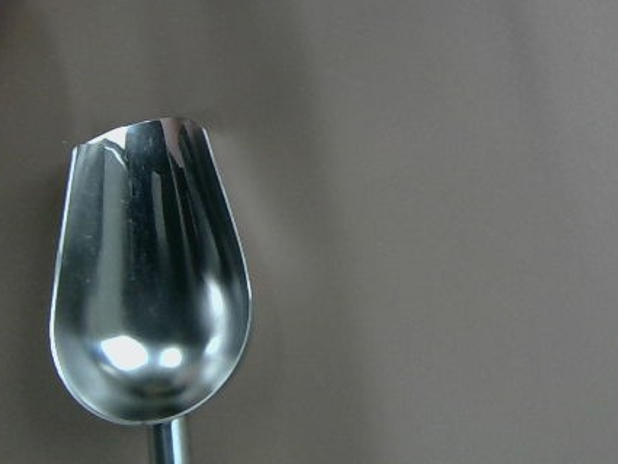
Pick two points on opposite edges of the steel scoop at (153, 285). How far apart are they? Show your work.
Actual span ≈ 14.6 cm
Opposite edges: (139, 424), (171, 117)
Apparent span = √((171 − 139)² + (424 − 117)²) = 309 px
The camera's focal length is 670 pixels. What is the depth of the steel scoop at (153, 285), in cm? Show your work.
Distance = focal length × actual span / apparent span = 670 × 14.6 / 309 = 31.7 cm
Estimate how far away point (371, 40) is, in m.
0.354
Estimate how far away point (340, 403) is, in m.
0.343
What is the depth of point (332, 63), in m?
0.354
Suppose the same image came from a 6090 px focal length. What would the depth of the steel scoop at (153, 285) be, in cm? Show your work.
Distance = focal length × actual span / apparent span = 6090 × 14.6 / 309 = 287.7 cm
